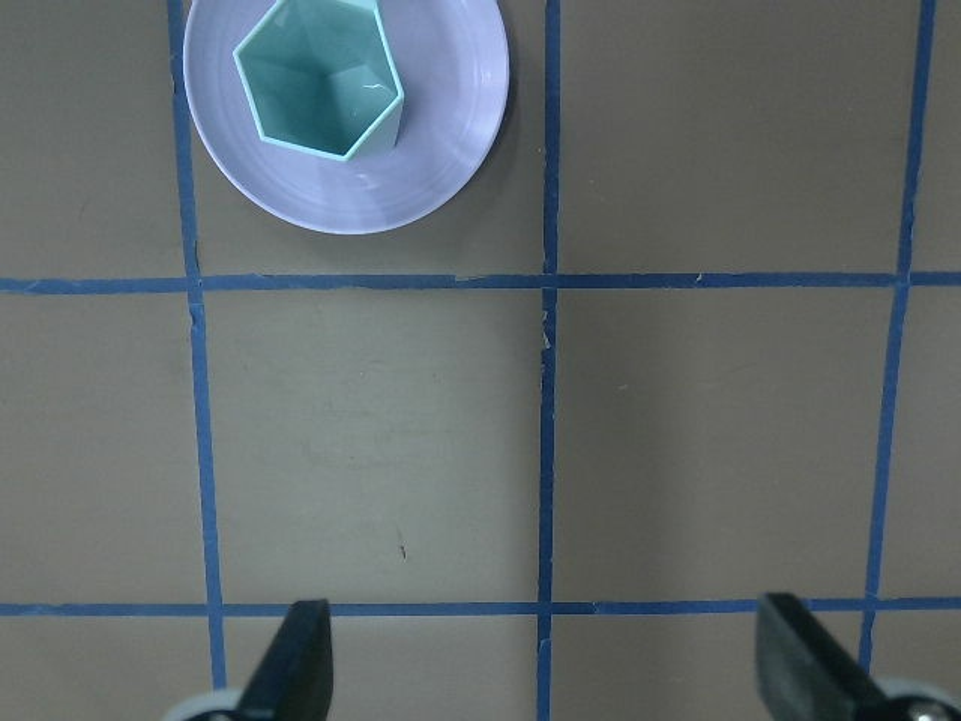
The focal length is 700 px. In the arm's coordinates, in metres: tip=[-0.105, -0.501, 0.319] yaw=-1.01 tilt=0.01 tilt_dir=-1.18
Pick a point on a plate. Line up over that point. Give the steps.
Plate: at (448, 44)
Spot straight below the gripper: (499, 390)
Offset right in the image ≈ -0.028 m
Offset up in the image ≈ 0.229 m
Image right, in the arm's axes = (cos(yaw), sin(yaw)) = (cos(-1.01), sin(-1.01)) = (0.532, -0.847)
Image up, in the arm's axes = (-sin(yaw), cos(yaw)) = (0.847, 0.532)
Move = offset right × image right + offset up × image up = -0.028 × (0.532, -0.847) + 0.229 × (0.847, 0.532) = (0.179, 0.146) m
Goal = tip + move = (-0.105, -0.501) + (0.179, 0.146) = (0.074, -0.355) m
Distance to move = √(0.179² + 0.146²) = 0.231 m
Lined up before the move (within 0.02 m)? 0.231 ≥ 0.02, so no
